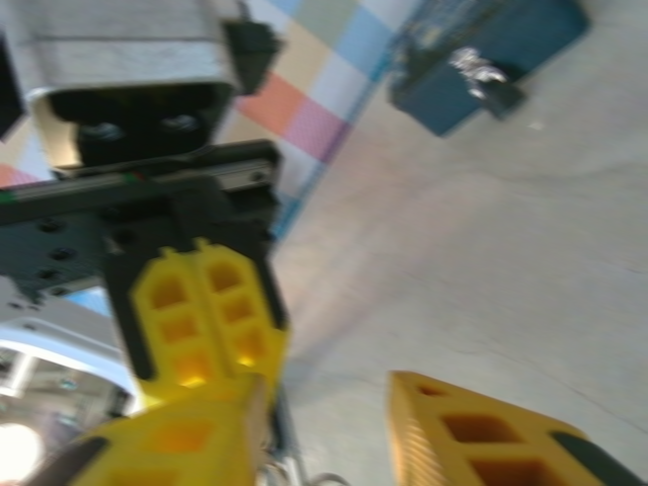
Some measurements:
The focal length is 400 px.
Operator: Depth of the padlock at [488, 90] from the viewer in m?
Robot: 0.370
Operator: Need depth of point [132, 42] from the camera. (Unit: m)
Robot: 0.077
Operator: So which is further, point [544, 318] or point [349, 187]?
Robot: point [349, 187]
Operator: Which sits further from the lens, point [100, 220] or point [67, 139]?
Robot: point [100, 220]
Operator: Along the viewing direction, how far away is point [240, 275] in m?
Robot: 0.132
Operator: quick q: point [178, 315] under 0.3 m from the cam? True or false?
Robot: True
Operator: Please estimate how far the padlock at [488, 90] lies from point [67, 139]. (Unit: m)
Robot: 0.371
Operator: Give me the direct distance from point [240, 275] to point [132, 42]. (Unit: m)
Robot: 0.075
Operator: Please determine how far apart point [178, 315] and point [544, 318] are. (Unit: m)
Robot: 0.250
